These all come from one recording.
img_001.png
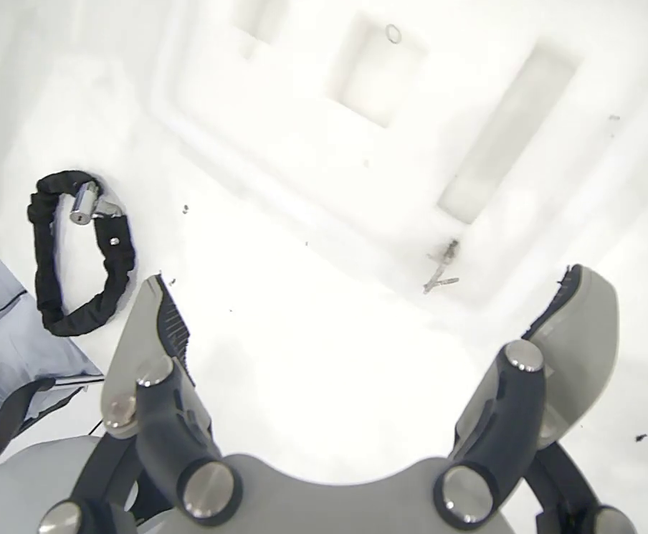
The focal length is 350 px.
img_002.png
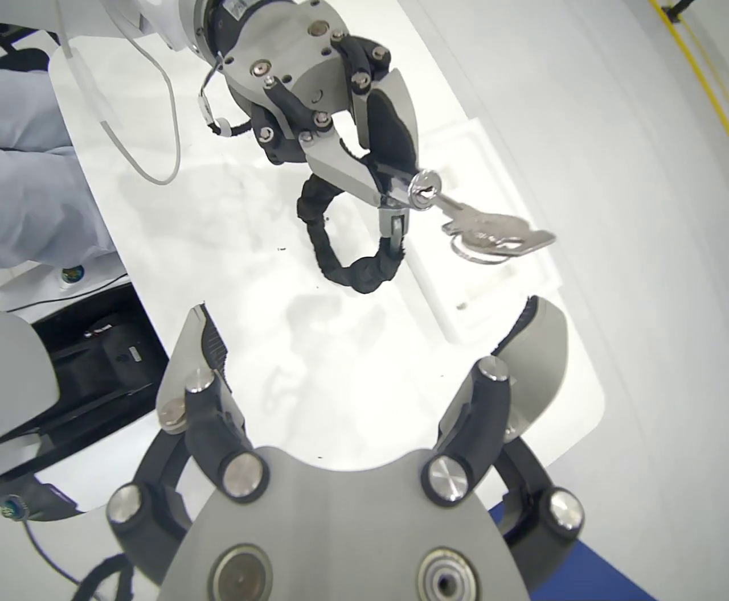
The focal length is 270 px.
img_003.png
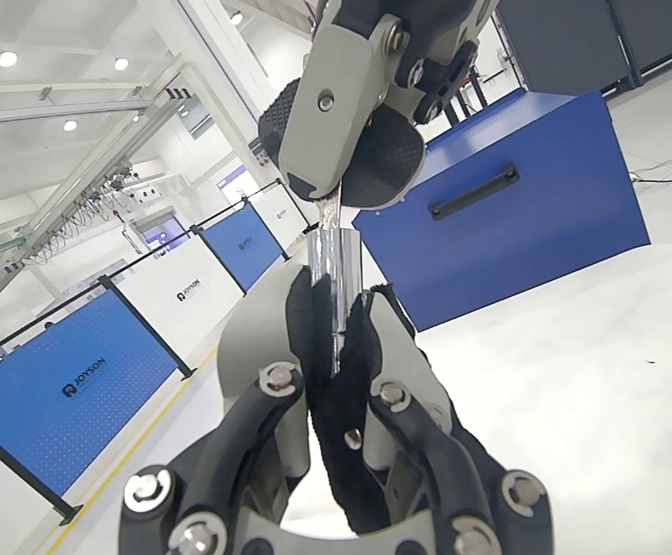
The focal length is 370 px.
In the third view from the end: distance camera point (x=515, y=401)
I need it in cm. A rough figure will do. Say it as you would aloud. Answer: seven centimetres
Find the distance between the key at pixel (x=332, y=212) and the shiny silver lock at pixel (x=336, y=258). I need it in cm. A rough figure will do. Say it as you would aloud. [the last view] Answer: two centimetres
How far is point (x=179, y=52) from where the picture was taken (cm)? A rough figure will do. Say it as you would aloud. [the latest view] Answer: four hundred seventy-seven centimetres
